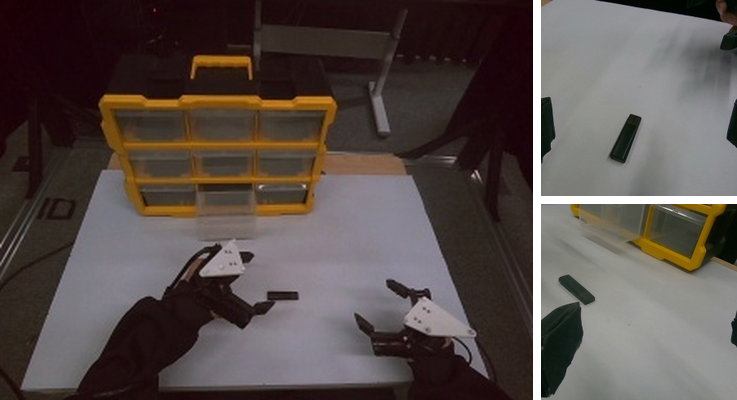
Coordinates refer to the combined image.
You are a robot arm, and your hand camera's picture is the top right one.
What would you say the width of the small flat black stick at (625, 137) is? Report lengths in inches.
approx. 0.7 in
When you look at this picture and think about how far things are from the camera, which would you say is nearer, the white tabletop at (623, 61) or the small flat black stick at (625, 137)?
the small flat black stick
